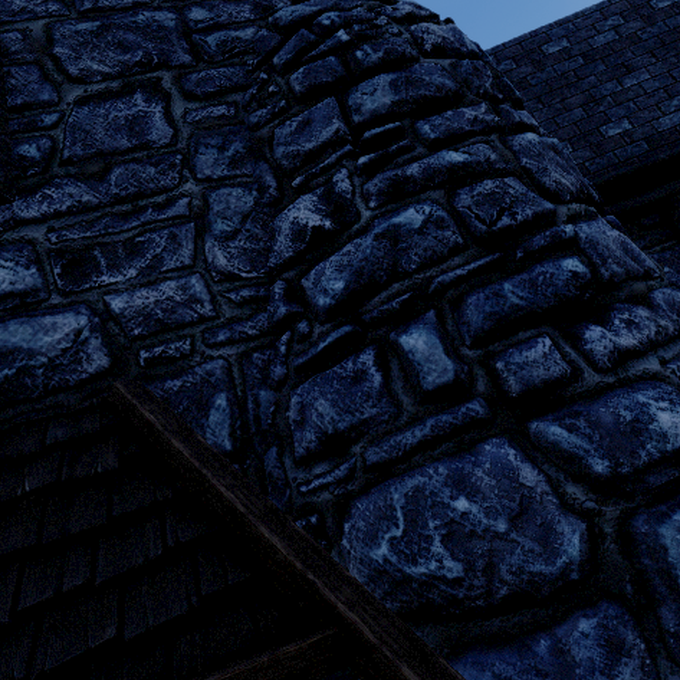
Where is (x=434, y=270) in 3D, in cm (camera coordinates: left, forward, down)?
(-52, 256, -39)

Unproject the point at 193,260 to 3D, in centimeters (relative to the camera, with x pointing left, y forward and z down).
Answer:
(99, 301, -54)

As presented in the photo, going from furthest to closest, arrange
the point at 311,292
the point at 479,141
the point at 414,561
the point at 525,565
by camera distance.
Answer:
the point at 479,141, the point at 311,292, the point at 414,561, the point at 525,565

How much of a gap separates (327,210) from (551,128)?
4414 mm

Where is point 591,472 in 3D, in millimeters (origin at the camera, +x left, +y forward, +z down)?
(-1042, 2014, 542)

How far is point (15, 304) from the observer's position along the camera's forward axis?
278 cm

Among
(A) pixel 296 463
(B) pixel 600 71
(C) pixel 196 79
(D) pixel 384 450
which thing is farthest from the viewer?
(B) pixel 600 71

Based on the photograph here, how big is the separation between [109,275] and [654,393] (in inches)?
121

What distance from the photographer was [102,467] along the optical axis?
6.99ft

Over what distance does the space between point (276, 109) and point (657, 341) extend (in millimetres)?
2891

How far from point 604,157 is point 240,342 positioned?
17.3 ft

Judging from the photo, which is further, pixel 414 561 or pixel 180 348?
pixel 180 348

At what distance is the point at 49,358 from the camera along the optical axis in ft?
8.87

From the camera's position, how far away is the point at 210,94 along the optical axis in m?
3.51

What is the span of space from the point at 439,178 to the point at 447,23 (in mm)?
2036

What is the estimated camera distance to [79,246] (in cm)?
296

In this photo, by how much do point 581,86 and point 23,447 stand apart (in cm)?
710

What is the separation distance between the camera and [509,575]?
194 centimetres

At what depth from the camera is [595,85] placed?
589 cm

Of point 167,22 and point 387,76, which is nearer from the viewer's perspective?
point 387,76

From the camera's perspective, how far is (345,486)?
2328 mm

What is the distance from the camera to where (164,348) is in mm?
2800
